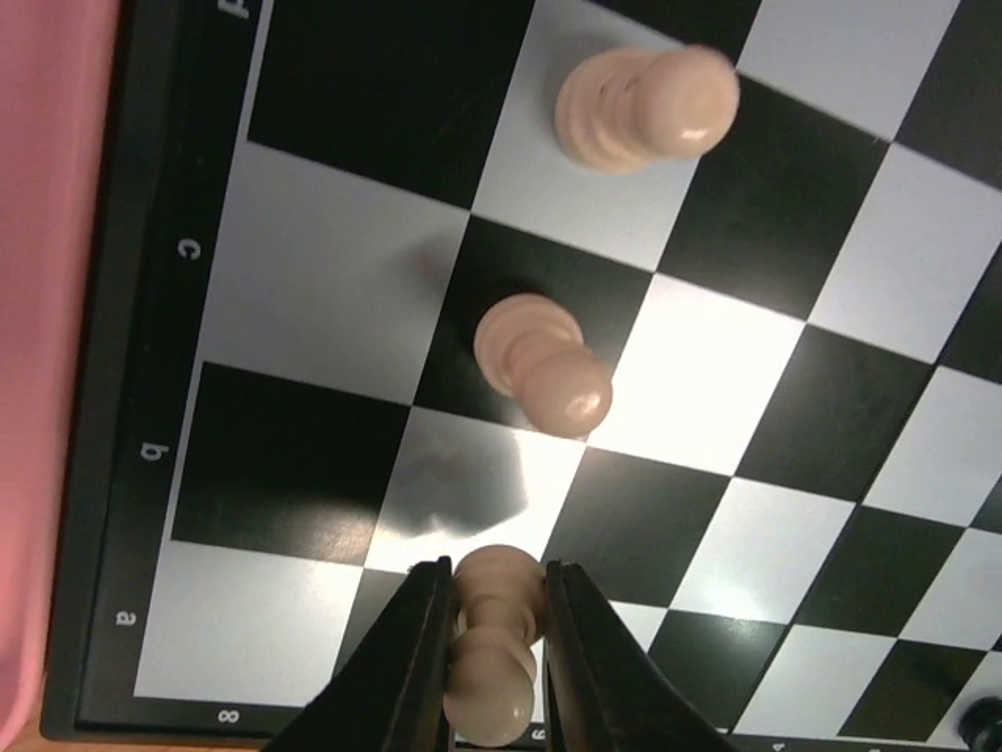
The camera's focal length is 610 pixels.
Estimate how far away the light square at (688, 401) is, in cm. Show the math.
Physical size: about 3.1 cm
Edges: (665, 461), (729, 298)
Apparent size = sqrt((729 - 665)^2 + (461 - 298)^2) = 175 px
Distance = focal length * physical size / apparent size = 610 * 3.1 / 175 = 10.8 cm
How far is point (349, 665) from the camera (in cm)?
6.3
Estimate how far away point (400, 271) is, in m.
0.090
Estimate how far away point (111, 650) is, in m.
0.103
